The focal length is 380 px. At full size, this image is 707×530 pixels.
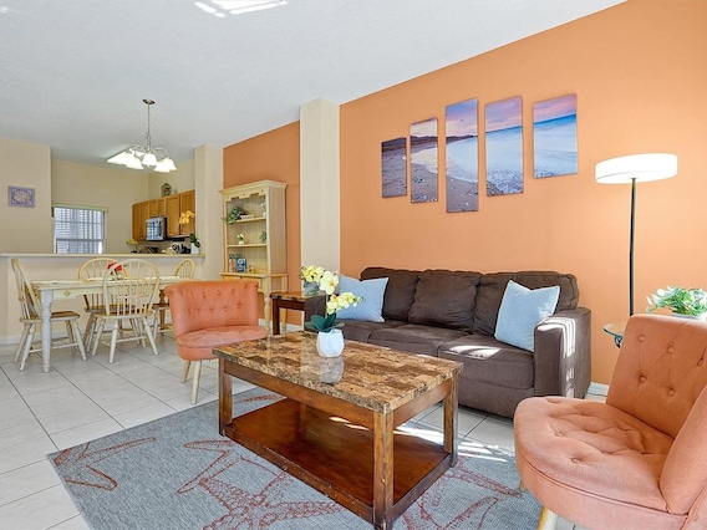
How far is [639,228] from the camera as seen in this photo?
2598 millimetres

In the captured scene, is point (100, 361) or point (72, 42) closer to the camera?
point (72, 42)

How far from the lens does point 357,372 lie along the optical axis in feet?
5.79

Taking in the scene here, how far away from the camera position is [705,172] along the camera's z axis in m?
2.35

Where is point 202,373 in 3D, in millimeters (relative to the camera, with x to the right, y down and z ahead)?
(-1334, 964, 3463)

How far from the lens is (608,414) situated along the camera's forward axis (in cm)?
145

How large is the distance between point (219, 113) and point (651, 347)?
15.9 ft

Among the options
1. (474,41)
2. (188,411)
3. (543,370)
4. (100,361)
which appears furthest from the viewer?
(100,361)

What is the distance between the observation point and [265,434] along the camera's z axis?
2.04 m

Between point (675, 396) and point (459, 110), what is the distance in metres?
2.82

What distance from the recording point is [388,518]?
1414 millimetres

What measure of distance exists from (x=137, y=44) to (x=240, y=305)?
230 centimetres

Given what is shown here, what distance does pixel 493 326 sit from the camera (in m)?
2.75

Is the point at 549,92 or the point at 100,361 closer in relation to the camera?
the point at 549,92

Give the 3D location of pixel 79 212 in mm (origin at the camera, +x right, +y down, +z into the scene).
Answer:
(-5133, -994, 7422)

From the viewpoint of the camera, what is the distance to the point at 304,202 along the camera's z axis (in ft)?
14.7

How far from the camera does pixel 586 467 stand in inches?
42.4

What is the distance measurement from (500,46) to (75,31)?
11.1 ft

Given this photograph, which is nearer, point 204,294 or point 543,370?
point 543,370

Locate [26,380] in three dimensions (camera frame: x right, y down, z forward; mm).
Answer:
(-2722, 960, 3323)

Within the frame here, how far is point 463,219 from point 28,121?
17.9 feet

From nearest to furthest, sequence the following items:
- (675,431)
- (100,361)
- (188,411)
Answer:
(675,431)
(188,411)
(100,361)

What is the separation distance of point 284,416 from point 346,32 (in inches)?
112
